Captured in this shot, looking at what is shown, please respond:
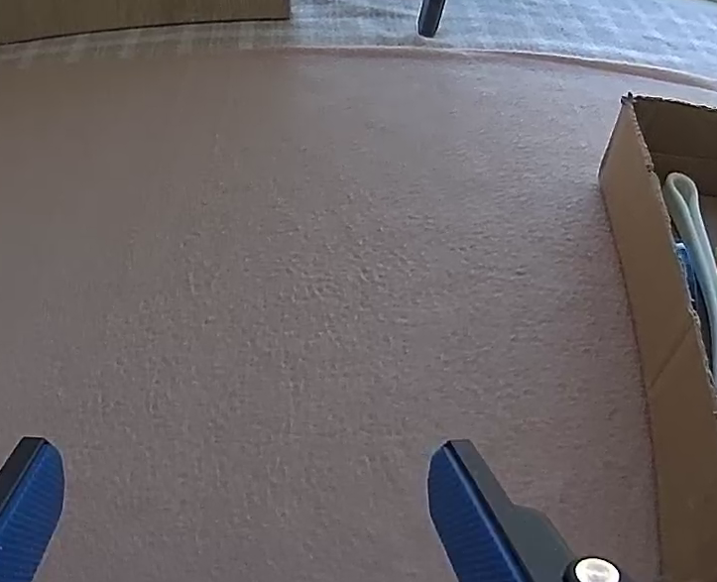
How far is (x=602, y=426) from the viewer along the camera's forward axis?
0.27m

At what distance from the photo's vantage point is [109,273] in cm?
31.2

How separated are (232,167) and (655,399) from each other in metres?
0.27

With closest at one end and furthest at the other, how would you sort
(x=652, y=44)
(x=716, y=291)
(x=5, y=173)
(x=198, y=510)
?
(x=198, y=510) < (x=716, y=291) < (x=5, y=173) < (x=652, y=44)

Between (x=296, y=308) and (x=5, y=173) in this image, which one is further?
(x=5, y=173)

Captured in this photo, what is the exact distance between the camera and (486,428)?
10.67 inches

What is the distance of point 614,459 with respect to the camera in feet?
0.86

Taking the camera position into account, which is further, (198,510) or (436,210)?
(436,210)

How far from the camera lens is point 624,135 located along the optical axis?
0.32 m

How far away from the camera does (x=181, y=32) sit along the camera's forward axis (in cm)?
46.4

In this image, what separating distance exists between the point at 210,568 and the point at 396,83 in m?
0.34

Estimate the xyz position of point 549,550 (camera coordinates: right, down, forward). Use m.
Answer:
(0.029, 0.037, 0.082)

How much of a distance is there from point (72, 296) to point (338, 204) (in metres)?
0.16

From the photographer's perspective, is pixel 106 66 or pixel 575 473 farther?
pixel 106 66

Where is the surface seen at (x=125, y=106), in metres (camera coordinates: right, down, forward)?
(-0.162, -0.133, 0.400)

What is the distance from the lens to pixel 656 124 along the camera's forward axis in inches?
13.07

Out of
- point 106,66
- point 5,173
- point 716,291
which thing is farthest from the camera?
point 106,66

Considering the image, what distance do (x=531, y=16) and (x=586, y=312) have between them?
32.0cm

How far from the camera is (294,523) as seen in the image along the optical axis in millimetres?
242

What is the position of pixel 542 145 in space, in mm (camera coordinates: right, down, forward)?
(125, -94, 387)

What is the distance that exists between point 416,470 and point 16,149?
0.34 meters

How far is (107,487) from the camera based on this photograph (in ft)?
0.80

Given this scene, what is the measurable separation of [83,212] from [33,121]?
4.73 inches
